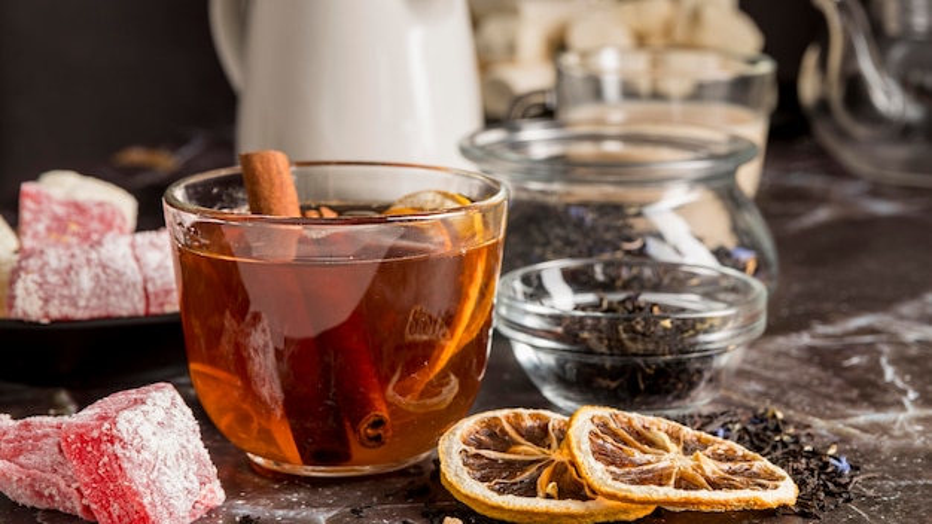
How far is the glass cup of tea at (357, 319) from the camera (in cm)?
46.6
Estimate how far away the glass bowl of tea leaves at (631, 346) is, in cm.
52.1
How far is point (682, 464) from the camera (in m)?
0.46
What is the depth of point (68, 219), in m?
0.57
